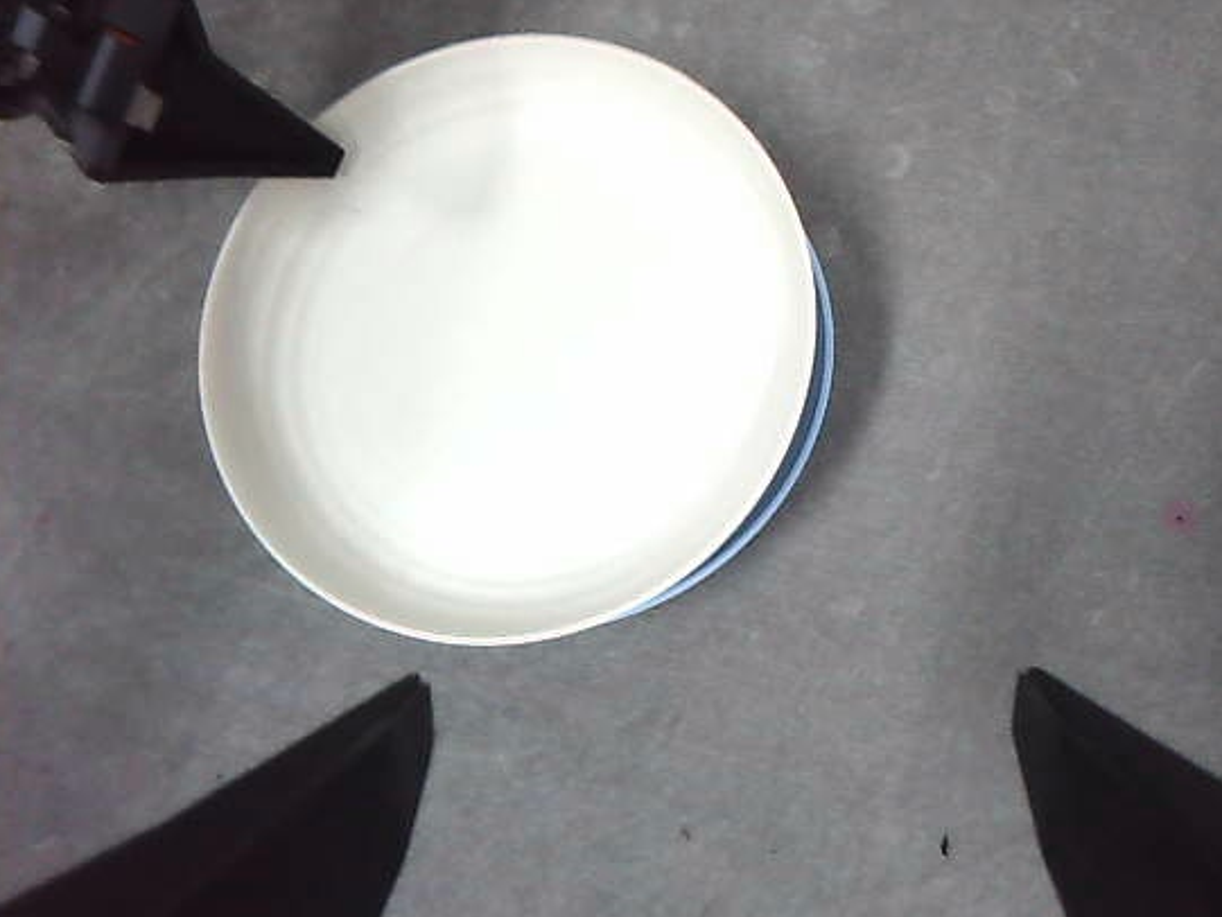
Question: To pick up the white plate at pixel 513,342, how wide is it across?
Answer: Roughly 21.2 cm.

Question: what is distance between the white plate at pixel 513,342 and the thin blue plate at pixel 807,432
Answer: They're about 11.3 cm apart.

